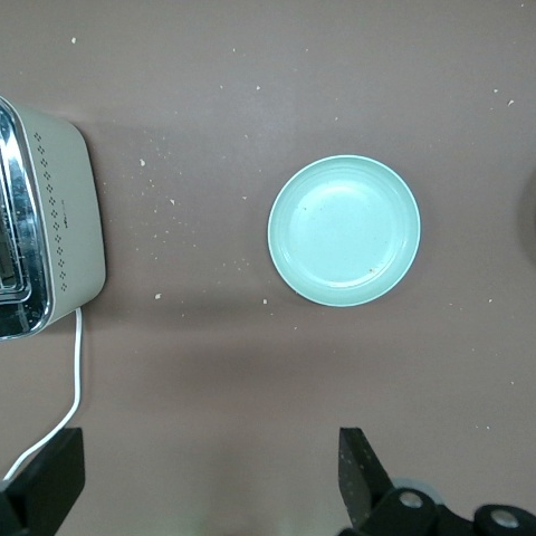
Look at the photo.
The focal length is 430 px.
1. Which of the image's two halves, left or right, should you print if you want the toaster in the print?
Left.
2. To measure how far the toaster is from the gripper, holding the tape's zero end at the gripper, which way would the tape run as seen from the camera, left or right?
Left.
